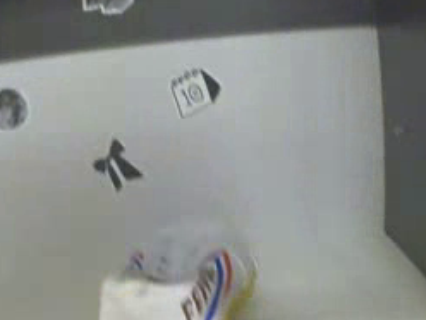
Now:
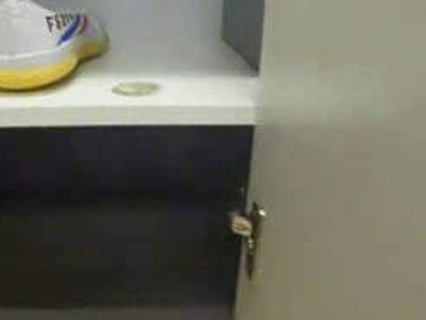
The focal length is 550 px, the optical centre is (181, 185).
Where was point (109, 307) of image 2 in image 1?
out of view
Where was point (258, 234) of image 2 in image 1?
out of view
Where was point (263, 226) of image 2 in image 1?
out of view
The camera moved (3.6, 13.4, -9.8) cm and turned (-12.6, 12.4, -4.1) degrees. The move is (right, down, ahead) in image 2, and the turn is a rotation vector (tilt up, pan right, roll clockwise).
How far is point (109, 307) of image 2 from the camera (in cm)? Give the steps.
Same point in image 1: out of view, so can't triangulate
Depth ≈ 43.6 cm
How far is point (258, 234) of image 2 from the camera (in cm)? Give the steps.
Same point in image 1: out of view, so can't triangulate
Depth ≈ 36.7 cm
